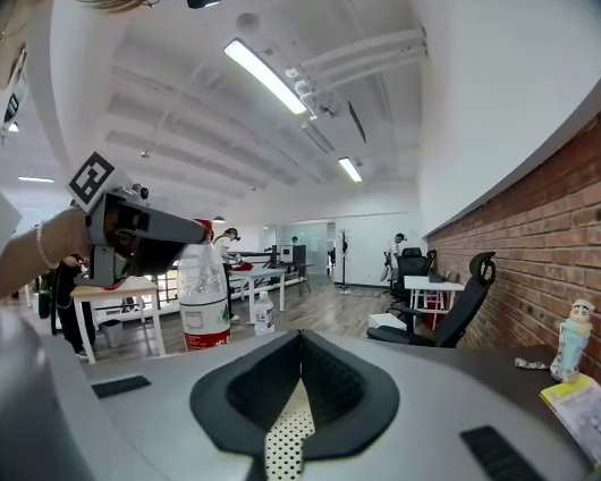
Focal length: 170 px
Query: Compute the depth of the spot at pixel column 424, row 233 in camera coordinates.
Result: approx. 3.28 meters
Query: nearer the camera? the spot at pixel column 273, row 90 or the spot at pixel column 426, row 342
Result: the spot at pixel column 426, row 342
Query: Estimate the distance between the camera and the spot at pixel column 244, row 319.
Result: approx. 2.62 meters
Query: I need to know: is the spot at pixel column 373, row 187 nearer the camera than the spot at pixel column 330, row 135 is?
Result: no
Query: How far into the scene is the spot at pixel column 162, row 167, counting from the camera?
Result: approx. 4.10 meters
